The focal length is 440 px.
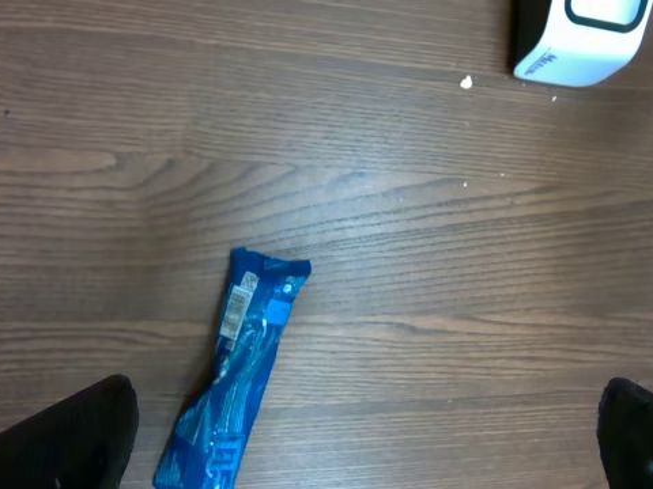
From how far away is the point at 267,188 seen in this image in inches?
13.89

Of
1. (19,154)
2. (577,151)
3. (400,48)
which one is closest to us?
(19,154)

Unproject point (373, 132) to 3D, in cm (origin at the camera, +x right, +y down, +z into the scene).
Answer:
(4.0, -9.3, 36.6)

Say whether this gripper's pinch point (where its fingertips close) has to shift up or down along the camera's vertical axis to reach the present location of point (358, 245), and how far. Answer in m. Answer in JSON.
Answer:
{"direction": "up", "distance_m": 0.033}

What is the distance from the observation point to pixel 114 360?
337 millimetres

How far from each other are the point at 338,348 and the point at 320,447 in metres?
0.082

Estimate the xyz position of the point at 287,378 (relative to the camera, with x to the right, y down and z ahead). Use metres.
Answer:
(-0.030, 0.107, 0.356)

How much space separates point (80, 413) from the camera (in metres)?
0.082

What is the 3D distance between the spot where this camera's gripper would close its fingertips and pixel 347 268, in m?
0.269

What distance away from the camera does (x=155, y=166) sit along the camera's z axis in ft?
1.117

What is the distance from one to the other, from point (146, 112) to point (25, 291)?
0.505 feet

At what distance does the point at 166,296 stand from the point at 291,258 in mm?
98

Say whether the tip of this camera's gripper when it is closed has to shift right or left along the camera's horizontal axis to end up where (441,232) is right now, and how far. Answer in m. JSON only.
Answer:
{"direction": "right", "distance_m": 0.093}

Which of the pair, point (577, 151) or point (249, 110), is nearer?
point (249, 110)

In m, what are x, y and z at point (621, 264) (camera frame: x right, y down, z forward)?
(0.286, 0.019, 0.404)

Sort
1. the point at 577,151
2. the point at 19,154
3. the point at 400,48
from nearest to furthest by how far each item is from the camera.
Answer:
the point at 19,154 < the point at 400,48 < the point at 577,151

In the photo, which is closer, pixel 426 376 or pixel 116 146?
pixel 116 146

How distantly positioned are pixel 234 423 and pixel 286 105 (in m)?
0.245

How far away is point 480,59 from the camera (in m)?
0.380

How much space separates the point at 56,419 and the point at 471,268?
34.8cm

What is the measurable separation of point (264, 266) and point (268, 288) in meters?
0.018

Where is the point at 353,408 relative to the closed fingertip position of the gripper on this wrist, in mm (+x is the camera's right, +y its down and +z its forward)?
(15, 102, 269)

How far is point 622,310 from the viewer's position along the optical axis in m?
0.404

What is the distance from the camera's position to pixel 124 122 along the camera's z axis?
337mm

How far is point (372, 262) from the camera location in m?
0.366

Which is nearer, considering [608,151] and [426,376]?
[426,376]

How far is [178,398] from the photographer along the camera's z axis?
0.343 meters
